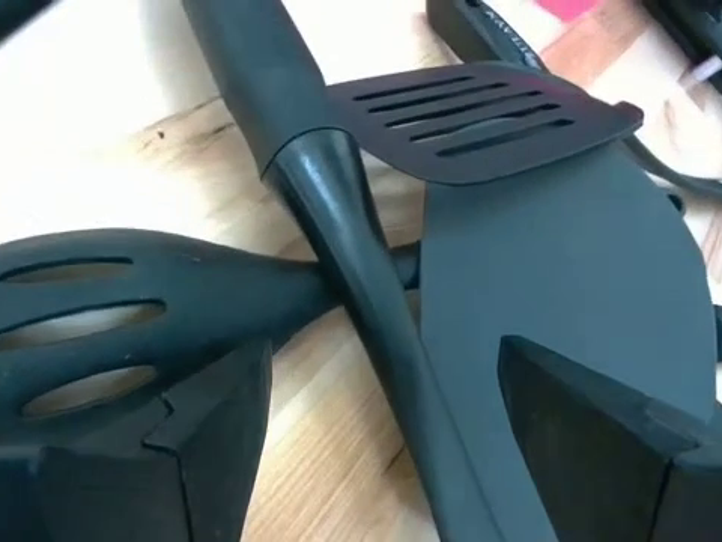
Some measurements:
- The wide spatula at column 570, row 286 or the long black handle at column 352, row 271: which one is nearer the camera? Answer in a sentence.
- From the camera's viewpoint, the closer of the wide spatula at column 570, row 286 and the long black handle at column 352, row 271 is the long black handle.
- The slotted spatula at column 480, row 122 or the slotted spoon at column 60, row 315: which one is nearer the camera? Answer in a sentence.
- From the camera's viewpoint, the closer of the slotted spatula at column 480, row 122 and the slotted spoon at column 60, row 315 is the slotted spoon.
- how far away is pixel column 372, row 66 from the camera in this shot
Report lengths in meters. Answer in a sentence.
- The depth of pixel column 372, row 66 is 0.206 meters.
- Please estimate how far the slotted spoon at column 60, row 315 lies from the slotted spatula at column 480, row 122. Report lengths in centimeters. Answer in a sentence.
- The vector from the slotted spoon at column 60, row 315 to the slotted spatula at column 480, row 122 has a length of 12.5 centimeters.
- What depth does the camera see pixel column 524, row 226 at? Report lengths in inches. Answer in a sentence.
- The estimated depth of pixel column 524, row 226 from the camera is 5.7 inches.
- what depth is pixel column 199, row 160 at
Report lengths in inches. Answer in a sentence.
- From the viewpoint of this photo, pixel column 199, row 160 is 5.8 inches away.
